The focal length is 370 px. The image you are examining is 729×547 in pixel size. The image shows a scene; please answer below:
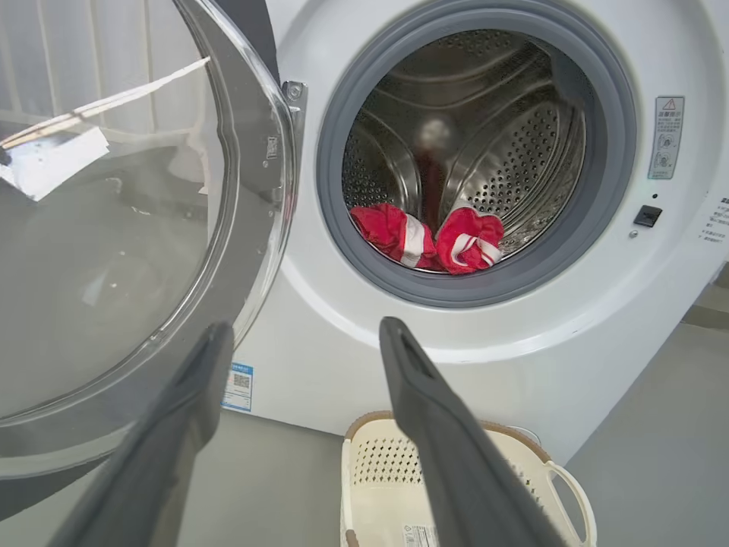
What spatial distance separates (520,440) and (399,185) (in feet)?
1.559

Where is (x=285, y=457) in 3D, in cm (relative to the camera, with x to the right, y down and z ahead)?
(-12.1, 28.6, 56.5)

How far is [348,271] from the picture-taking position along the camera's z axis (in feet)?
1.540

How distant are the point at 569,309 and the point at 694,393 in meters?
0.737

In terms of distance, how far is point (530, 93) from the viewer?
0.633 m

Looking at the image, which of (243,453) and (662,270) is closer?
(662,270)

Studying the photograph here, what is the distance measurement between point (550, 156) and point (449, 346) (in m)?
0.406

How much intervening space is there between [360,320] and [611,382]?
328 mm

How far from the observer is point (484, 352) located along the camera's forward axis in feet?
1.667

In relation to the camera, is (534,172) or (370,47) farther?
(534,172)

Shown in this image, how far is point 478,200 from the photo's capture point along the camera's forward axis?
2.434ft

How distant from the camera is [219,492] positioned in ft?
1.623

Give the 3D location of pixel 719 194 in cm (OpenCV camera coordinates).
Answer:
(34.4, -7.8, 38.6)

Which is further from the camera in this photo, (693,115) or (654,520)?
(654,520)

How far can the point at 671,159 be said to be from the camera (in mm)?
390

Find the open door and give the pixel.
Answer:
[22,251]

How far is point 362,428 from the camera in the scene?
495mm

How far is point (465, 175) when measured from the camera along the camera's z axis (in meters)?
0.724
